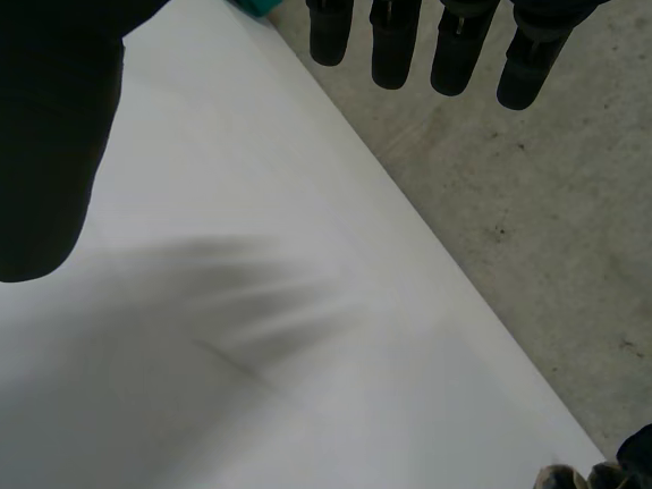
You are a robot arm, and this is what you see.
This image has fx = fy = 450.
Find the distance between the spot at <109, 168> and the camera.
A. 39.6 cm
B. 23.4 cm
B

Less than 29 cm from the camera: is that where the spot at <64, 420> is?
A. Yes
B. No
A

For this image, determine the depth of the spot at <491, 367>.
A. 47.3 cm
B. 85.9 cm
A

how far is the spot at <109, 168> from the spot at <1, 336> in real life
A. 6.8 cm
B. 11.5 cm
B

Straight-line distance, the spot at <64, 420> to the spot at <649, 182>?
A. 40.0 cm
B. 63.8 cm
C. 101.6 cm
B

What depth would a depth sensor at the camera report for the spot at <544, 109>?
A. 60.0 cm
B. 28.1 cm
A

